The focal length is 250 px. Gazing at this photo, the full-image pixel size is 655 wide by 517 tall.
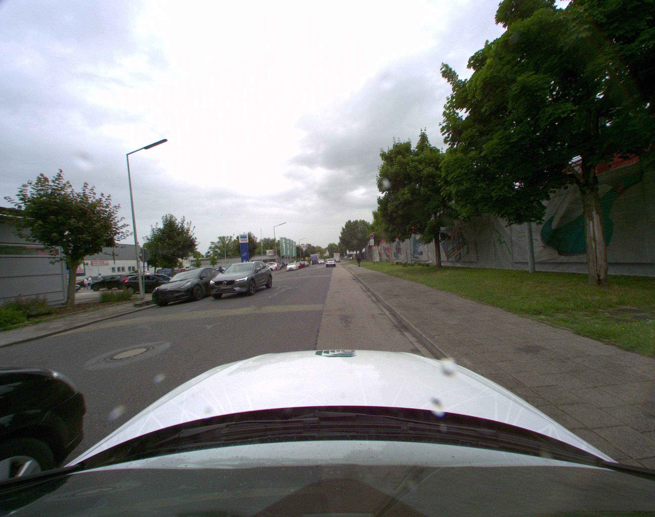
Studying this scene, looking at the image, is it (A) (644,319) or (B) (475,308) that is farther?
(B) (475,308)

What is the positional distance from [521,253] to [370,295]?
26.4ft

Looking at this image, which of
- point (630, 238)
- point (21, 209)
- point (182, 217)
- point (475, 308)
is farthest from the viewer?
point (182, 217)

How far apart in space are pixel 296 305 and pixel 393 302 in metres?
3.12

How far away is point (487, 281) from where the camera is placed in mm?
8883

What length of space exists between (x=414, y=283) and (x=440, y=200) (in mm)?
5092

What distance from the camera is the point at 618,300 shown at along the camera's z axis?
503 centimetres

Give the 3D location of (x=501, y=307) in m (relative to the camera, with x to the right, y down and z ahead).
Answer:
(3.76, 1.11, 5.44)

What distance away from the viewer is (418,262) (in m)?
23.5

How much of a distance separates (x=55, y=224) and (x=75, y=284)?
3003mm

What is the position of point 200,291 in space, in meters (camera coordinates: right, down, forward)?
(-6.44, 1.67, 11.98)

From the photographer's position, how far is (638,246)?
7.20 m

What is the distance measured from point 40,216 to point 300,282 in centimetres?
1305

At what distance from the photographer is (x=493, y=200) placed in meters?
7.30

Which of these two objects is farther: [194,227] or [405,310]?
[194,227]

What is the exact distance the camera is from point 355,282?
1564 centimetres

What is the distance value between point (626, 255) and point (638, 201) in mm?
1608

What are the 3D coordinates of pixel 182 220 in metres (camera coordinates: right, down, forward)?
(-13.96, -3.34, 22.91)

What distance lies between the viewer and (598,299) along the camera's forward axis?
515 cm

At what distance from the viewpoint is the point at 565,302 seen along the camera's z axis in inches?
203

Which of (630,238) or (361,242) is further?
(361,242)

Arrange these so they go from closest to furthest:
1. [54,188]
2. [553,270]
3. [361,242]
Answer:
[553,270]
[54,188]
[361,242]

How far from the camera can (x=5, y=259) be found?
12252 mm
